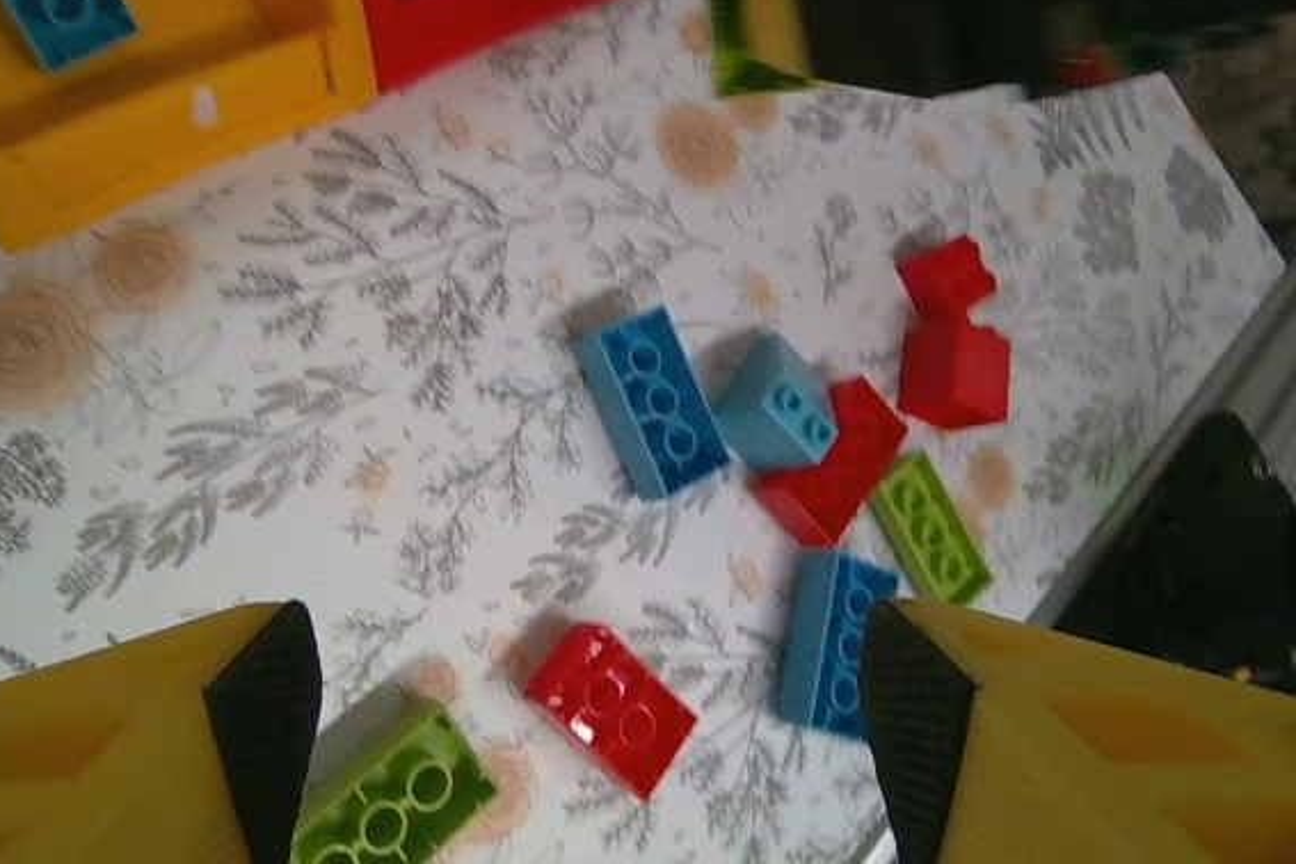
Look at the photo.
Q1. If the robot pushed the green brick at (394, 808) sideways toward the red brick at (611, 700), would it push to the left or right, as seen by the camera?
A1. right

Q2. Going left to right through the image, is the green brick at (394, 808) the first of the red brick at (611, 700) and the green brick at (394, 808) you would count?
A2. yes

